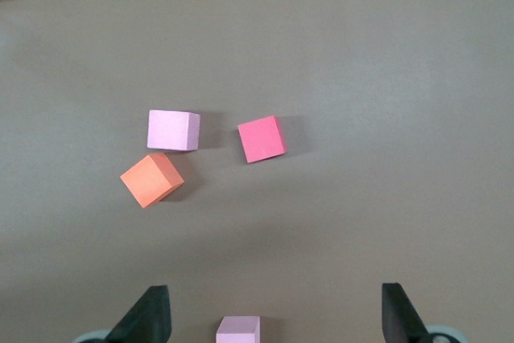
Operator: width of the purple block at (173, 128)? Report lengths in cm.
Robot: 7.8cm
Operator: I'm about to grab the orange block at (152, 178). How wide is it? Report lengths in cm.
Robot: 7.7cm
